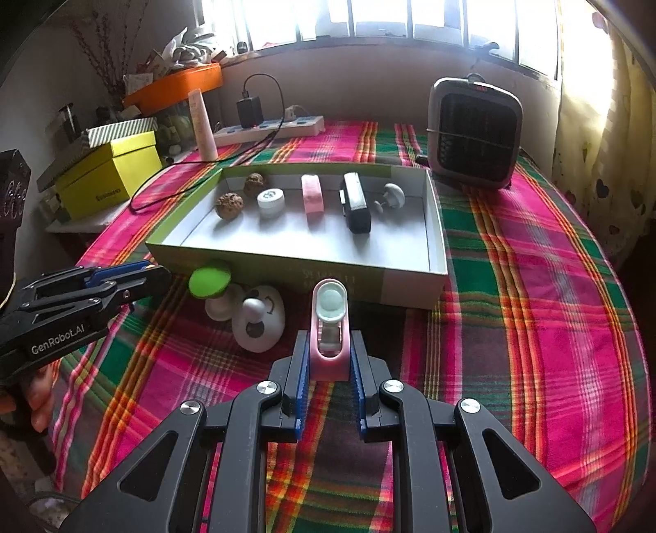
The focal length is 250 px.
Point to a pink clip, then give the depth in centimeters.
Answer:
[329,328], 11.3 centimeters

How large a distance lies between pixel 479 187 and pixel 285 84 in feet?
1.801

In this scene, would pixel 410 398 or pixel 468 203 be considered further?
pixel 468 203

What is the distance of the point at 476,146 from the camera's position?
0.227 meters

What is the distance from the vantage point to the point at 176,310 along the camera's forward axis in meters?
0.180

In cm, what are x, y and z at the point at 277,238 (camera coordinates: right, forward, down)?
(-4.3, 22.3, -3.3)

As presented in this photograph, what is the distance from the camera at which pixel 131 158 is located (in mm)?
355

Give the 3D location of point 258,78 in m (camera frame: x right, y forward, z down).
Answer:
(-0.182, 0.509, -0.529)

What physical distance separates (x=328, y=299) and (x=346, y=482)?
0.098 meters

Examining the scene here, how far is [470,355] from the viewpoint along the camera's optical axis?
13.6 cm

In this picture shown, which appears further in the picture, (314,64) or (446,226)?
(314,64)

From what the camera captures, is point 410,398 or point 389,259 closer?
point 410,398

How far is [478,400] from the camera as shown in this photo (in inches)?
4.54

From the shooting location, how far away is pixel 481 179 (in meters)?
0.252

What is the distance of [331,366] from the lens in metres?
0.105

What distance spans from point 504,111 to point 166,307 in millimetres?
394

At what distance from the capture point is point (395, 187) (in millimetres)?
221

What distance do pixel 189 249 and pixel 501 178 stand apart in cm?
33.9
